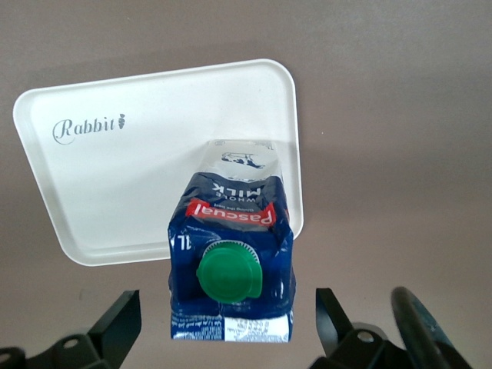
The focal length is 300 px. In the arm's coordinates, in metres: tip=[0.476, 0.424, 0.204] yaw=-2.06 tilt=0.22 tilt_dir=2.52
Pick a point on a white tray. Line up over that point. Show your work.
White tray: at (111, 184)
Where the gripper would land: (228, 294)
Offset right in the image: about -0.156 m
Offset up in the image: about -0.001 m
Image right, in the arm's axes = (cos(yaw), sin(yaw)) = (cos(-2.06), sin(-2.06)) = (-0.470, -0.883)
Image up, in the arm's axes = (-sin(yaw), cos(yaw)) = (0.883, -0.470)
Move = offset right * image right + offset up * image up = -0.156 * (-0.470, -0.883) + (-0.001) * (0.883, -0.470) = (0.072, 0.138) m
New position = tip + move = (0.476, 0.424) + (0.072, 0.138) = (0.548, 0.562) m
Distance to move = sqrt(0.072^2 + 0.138^2) = 0.156 m
Lined up before the move (within 0.02 m)? 0.156 >= 0.02, so no
